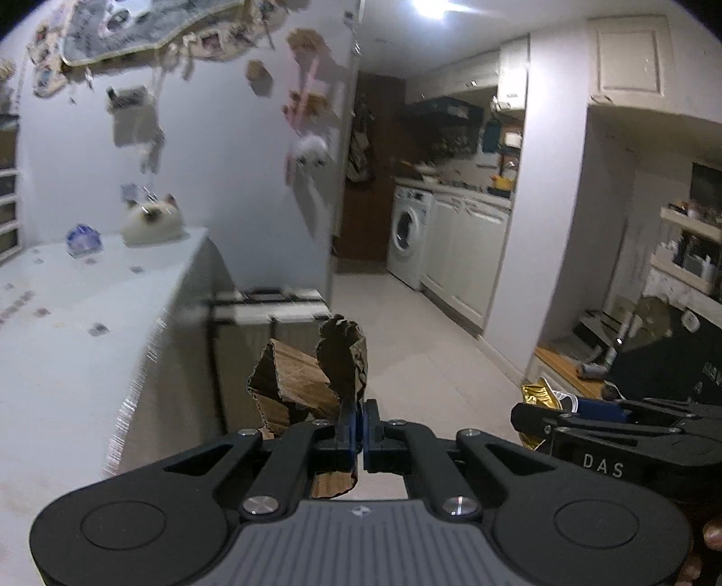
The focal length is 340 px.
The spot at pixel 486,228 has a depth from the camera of 1.89 meters.
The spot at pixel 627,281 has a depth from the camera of 1.44 meters.
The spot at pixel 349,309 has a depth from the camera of 2.38 meters.
